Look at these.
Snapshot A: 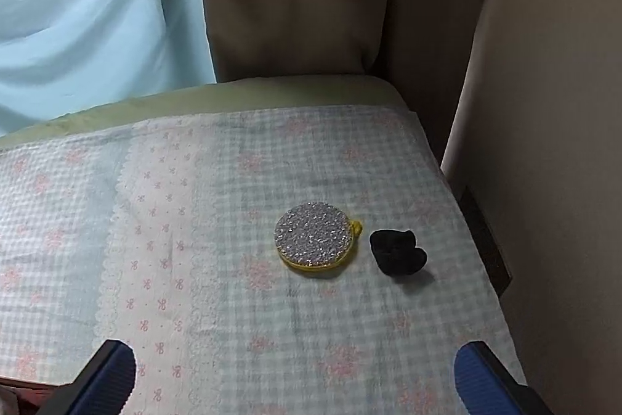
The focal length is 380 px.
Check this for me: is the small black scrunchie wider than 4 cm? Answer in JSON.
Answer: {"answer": true}
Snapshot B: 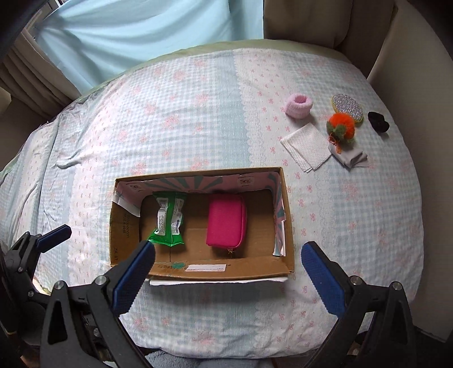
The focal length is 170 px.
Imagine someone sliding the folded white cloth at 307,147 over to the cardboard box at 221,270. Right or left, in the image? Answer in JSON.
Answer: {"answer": "left"}
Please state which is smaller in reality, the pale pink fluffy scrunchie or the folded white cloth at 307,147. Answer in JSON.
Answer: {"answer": "pale pink fluffy scrunchie"}
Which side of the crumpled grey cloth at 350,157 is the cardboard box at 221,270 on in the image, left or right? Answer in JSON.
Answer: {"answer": "left"}
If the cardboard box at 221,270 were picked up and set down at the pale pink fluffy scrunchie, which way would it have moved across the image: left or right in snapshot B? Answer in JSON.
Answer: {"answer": "right"}
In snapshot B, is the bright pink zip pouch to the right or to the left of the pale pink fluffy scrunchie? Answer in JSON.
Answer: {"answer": "left"}
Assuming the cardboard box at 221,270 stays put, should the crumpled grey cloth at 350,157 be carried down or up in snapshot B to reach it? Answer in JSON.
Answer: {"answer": "down"}
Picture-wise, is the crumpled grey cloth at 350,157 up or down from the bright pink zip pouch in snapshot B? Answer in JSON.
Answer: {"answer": "up"}
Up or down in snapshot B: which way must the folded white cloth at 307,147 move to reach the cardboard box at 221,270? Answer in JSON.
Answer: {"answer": "down"}
